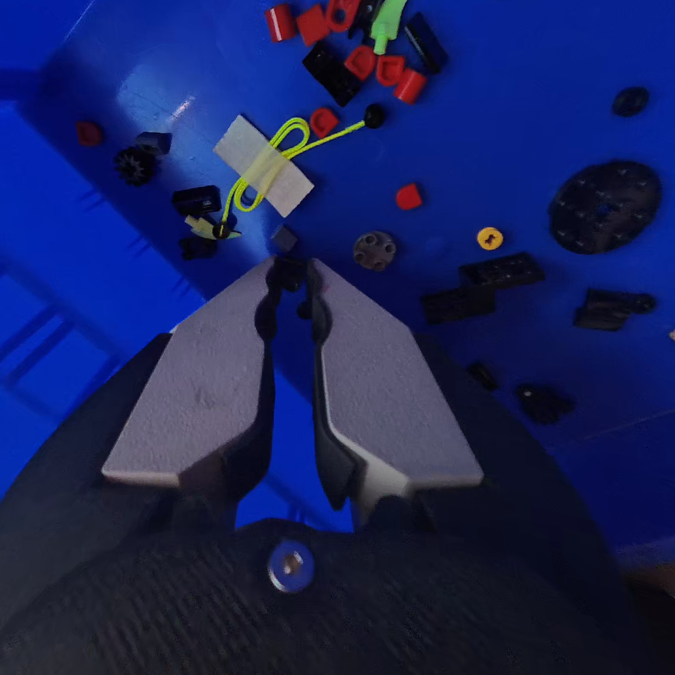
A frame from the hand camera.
**Question:** What's the depth to the spot at pixel column 550, row 385 (mm)? Number only.
**Answer:** 191

**Question:** How far does the camera sit from the spot at pixel column 464, row 439 (mm)? Number only.
**Answer:** 75

**Question:** Tell me the distance from the camera to the spot at pixel column 432, row 187. (in mm) Number only.
**Answer:** 134

**Question:** What is the direct line distance between the spot at pixel column 420, row 148 and the spot at pixel column 560, row 33 (mm)? Number only.
**Answer:** 46

**Question:** Check whether the spot at pixel column 560, row 33 lies at a greater depth than the spot at pixel column 384, row 456. Write 1 for yes and 0 for no.
**Answer:** 1

**Question:** Find out if the spot at pixel column 653, row 425 is farther than 100 millimeters from the camera
Write 1 for yes and 0 for no.
**Answer:** 1

**Question:** What depth does the camera see the spot at pixel column 420, row 148 at (mm)? Number only.
**Answer:** 127

